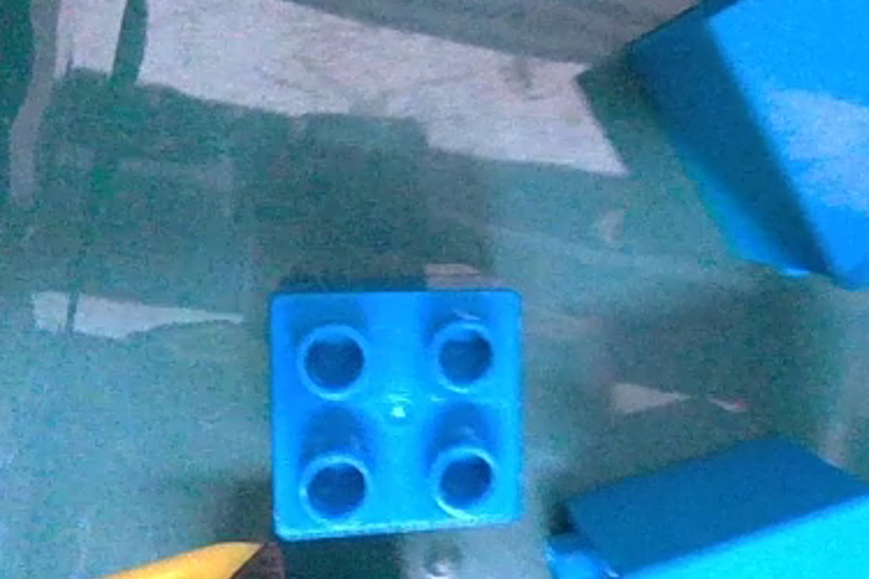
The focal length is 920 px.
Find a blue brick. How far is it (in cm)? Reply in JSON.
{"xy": [392, 383], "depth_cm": 11.8}
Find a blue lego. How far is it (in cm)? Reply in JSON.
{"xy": [712, 577], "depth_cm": 11.8}
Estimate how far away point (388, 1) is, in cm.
13.2
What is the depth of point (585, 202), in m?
0.142
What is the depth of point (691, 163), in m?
0.141
